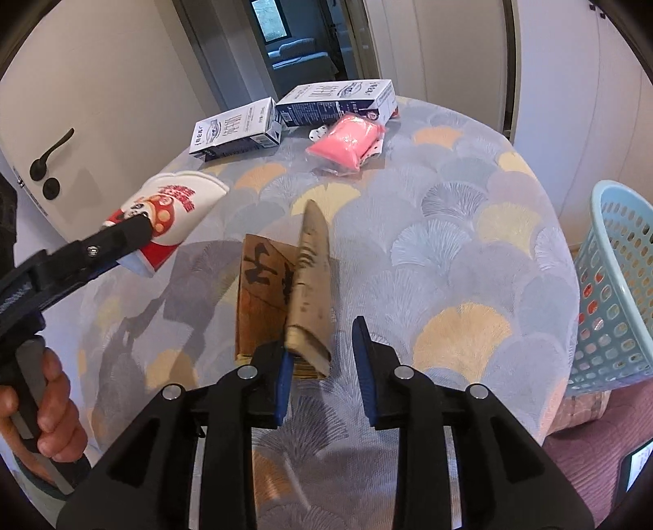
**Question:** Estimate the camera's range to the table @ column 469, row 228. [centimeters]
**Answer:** 15.2 centimetres

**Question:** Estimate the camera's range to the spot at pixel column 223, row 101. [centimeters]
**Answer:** 181.4 centimetres

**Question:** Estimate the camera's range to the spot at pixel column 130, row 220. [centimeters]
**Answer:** 10.4 centimetres

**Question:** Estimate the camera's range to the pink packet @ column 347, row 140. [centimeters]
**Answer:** 20.2 centimetres

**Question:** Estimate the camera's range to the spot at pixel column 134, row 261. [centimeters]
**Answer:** 12.4 centimetres

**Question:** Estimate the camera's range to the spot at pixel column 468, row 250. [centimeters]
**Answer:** 14.3 centimetres

